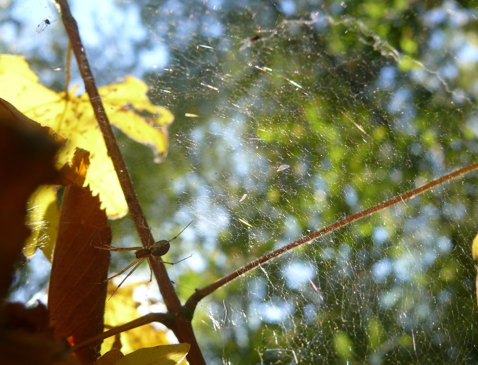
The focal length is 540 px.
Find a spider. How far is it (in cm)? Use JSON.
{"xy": [142, 256], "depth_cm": 10.4}
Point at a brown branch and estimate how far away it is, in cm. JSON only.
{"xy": [126, 327], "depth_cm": 8.8}
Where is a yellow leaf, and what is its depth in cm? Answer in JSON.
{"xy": [125, 315], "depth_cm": 11.0}
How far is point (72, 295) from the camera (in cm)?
9.1
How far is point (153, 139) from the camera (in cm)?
14.4
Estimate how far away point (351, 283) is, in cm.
13.4
